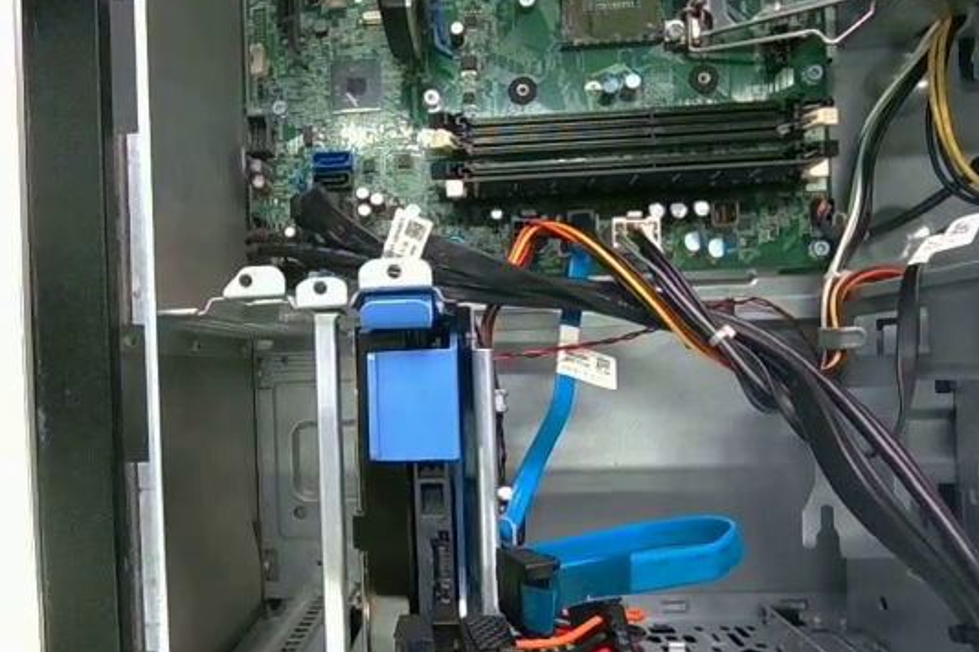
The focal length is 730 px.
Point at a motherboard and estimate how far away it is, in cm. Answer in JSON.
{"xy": [489, 74], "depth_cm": 31.3}
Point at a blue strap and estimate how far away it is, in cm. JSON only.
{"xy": [686, 551], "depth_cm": 18.9}
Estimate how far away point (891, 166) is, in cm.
30.4
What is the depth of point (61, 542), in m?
0.17
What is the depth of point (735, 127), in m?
0.30
